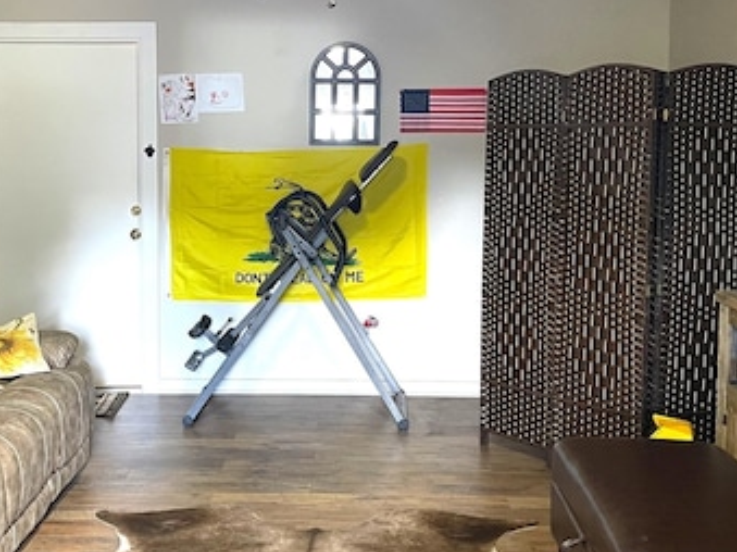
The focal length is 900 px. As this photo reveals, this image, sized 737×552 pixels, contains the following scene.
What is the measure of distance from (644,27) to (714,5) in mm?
629

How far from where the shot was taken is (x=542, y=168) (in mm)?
4165

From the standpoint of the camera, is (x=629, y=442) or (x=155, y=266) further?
(x=155, y=266)

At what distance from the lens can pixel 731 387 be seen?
131 inches

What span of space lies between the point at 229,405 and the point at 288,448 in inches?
30.0

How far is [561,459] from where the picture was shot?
313 centimetres

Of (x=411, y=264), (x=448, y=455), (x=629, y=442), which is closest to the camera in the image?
(x=629, y=442)

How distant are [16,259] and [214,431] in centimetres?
161

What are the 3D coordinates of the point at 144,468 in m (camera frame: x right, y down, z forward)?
(-1.00, 0.85, 3.99)

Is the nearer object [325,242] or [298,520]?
[298,520]

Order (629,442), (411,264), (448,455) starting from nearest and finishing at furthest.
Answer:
(629,442), (448,455), (411,264)

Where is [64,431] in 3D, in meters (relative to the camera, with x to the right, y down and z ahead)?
(-1.19, 0.61, 3.49)

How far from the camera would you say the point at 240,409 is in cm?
489

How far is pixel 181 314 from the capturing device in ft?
16.7

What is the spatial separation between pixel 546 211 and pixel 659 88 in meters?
0.72

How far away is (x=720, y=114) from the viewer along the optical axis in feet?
12.7

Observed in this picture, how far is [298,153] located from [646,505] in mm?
2936

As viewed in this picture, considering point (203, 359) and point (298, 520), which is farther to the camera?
point (203, 359)

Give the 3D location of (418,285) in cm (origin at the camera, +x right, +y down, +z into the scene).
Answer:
(27, 5, 512)

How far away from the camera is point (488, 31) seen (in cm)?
496

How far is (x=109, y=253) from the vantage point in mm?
5051

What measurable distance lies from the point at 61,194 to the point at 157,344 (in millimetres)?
1013

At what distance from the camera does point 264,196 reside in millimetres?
4988
